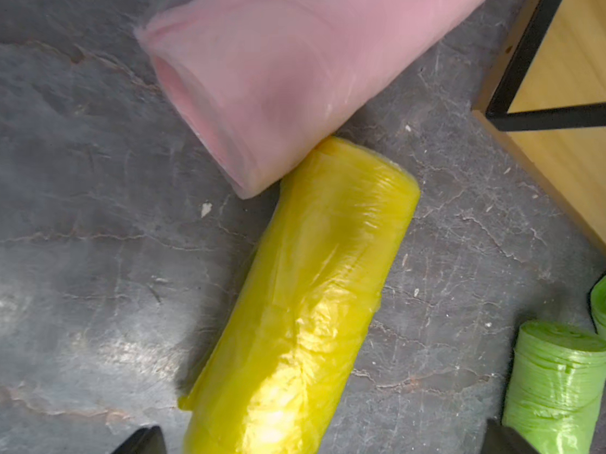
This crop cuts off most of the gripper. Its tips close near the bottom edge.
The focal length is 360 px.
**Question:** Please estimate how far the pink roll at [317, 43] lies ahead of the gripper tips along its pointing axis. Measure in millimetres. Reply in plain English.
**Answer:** Projected onto the approach axis, the distance from the fingertips to the pink roll at [317, 43] comes to 64 millimetres.

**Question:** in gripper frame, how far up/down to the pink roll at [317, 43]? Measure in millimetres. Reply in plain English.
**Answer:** The TCP, moving up or down in the gripper's frame to center on the pink roll at [317, 43], needs to go 90 millimetres up.

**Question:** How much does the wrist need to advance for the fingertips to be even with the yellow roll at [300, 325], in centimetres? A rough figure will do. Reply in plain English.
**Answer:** Counting only the direction the gripper points, the yellow roll at [300, 325] is ahead of the jaw tips by 4 centimetres.

